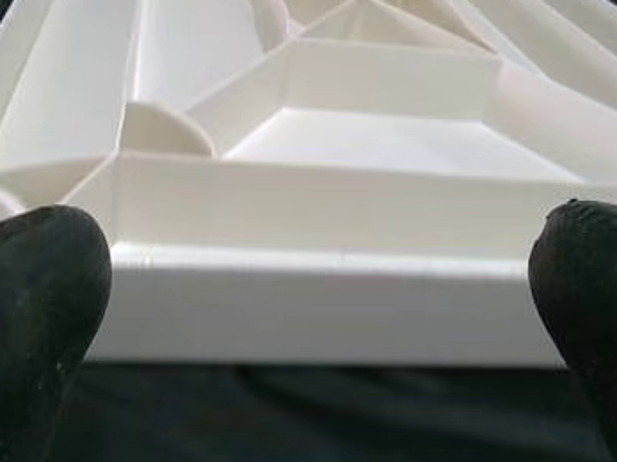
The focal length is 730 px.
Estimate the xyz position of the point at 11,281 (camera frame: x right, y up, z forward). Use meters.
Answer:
(-0.031, -0.005, 0.074)

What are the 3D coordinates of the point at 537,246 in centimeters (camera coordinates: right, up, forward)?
(3.1, -0.2, 10.1)

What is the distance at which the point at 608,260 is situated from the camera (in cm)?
8.5

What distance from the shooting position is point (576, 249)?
0.302 feet

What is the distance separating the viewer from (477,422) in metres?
0.189

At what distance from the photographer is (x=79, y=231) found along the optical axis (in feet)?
0.301

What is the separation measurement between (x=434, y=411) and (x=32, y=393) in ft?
0.437

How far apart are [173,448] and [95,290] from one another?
88mm

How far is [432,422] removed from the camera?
0.613 ft

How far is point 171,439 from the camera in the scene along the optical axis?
16.8cm

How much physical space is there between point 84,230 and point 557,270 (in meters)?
0.061

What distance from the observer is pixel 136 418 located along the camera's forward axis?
169 mm

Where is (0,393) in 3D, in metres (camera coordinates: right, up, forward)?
(-0.029, -0.015, 0.067)

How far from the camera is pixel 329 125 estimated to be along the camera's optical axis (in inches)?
10.79

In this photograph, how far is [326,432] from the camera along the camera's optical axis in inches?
7.06
